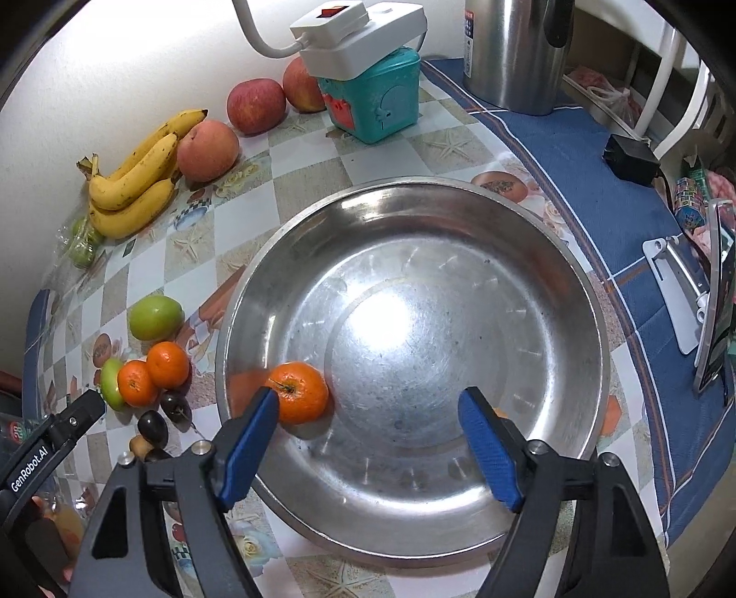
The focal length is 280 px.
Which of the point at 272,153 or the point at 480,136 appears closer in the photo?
the point at 480,136

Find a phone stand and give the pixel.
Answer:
[681, 285]

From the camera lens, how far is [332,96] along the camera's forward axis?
0.20m

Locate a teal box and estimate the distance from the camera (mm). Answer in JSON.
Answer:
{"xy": [377, 105], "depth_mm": 191}

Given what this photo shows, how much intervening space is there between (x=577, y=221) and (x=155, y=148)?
17.07 inches

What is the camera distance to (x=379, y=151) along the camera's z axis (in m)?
0.23

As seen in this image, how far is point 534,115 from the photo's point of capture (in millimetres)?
227

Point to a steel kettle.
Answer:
(514, 49)

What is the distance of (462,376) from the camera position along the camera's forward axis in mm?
162

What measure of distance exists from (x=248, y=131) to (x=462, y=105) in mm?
251

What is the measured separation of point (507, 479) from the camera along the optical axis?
61 millimetres

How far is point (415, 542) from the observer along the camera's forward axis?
0.12 m

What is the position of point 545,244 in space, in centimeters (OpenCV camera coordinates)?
(11.2, -4.5, 14.8)

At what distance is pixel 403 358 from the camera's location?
0.17 meters

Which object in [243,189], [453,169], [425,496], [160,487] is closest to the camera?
[160,487]

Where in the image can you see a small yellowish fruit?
(498, 412)

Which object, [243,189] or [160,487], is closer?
[160,487]

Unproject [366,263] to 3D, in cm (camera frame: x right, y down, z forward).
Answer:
(0.0, -3.6, 19.2)

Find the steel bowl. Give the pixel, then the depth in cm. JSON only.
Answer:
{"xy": [413, 182], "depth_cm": 17.0}

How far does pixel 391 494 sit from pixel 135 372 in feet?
0.69

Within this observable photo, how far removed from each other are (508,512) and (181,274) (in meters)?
0.31

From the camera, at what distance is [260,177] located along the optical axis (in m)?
0.24
